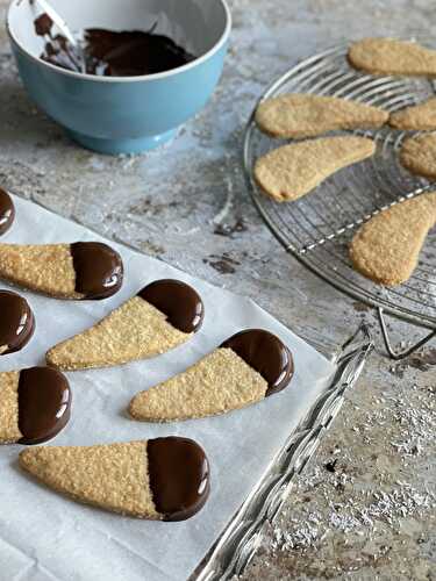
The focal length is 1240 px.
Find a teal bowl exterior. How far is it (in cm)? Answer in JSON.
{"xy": [121, 102], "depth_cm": 71.2}
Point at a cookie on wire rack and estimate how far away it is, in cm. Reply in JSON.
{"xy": [315, 115], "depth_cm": 77.5}
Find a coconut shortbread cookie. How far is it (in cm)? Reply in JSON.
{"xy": [129, 477], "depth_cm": 57.6}
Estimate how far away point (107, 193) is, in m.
0.747
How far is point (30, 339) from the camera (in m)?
0.626
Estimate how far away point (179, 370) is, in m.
0.624
